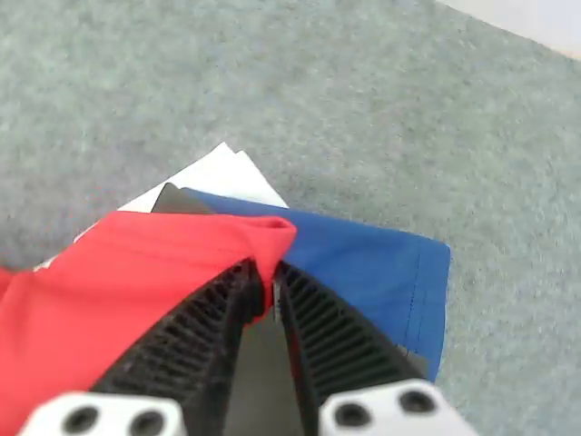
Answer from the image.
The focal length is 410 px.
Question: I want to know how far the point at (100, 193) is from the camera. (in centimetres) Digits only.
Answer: 23.2

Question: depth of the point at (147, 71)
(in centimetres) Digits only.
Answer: 24.9

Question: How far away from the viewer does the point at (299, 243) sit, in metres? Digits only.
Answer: 0.233

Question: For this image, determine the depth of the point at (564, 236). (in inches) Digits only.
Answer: 13.2

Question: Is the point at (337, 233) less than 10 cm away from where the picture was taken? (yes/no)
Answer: no

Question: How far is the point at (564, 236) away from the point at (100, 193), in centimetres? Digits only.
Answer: 34.7

